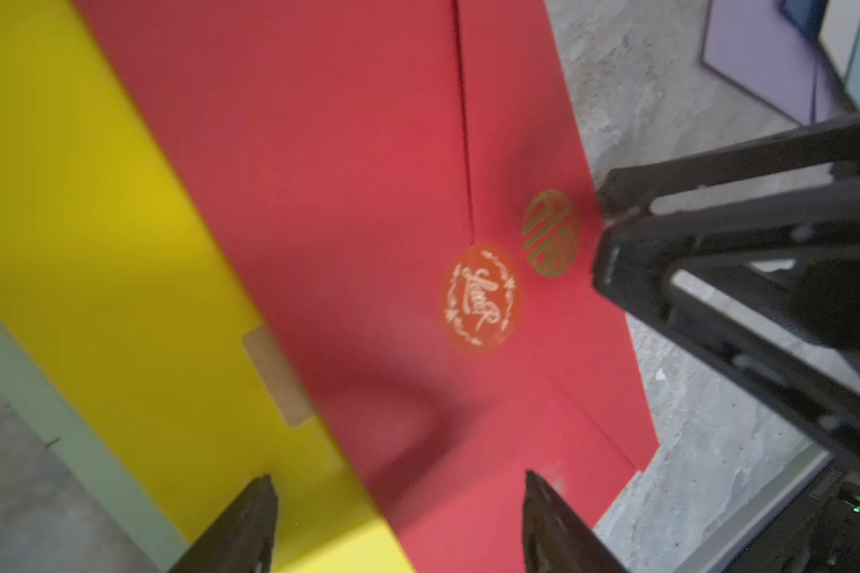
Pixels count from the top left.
How far forward is the red envelope located at (332, 50), measured from the fingertips along where the gripper points?
[a] 27 mm
[b] 39 mm
[c] 54 mm
Answer: [b]
Where do I need to move, side to side and up and down, to be pointing at the red envelope located at (332, 50)?
[a] 16 mm to the left; 90 mm down
[b] 16 mm to the left; 90 mm up
Answer: [b]
